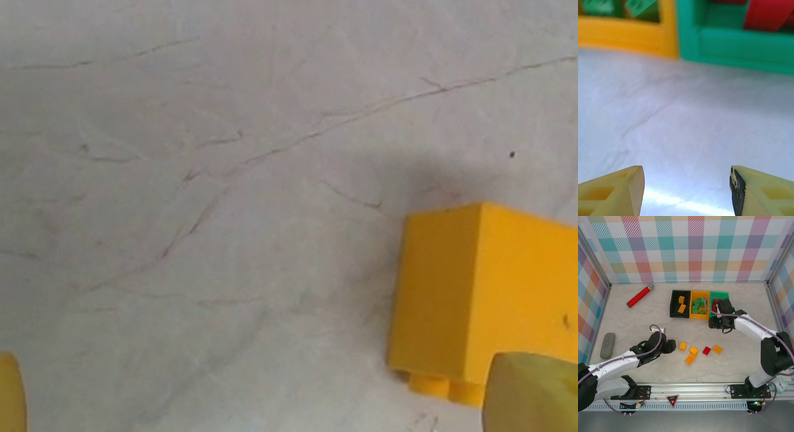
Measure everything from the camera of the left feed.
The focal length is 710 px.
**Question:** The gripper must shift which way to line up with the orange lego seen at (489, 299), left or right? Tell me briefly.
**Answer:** It's right for the orange lego seen at (489, 299).

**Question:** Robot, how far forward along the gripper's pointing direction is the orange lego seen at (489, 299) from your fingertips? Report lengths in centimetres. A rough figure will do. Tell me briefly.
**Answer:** 5 cm.

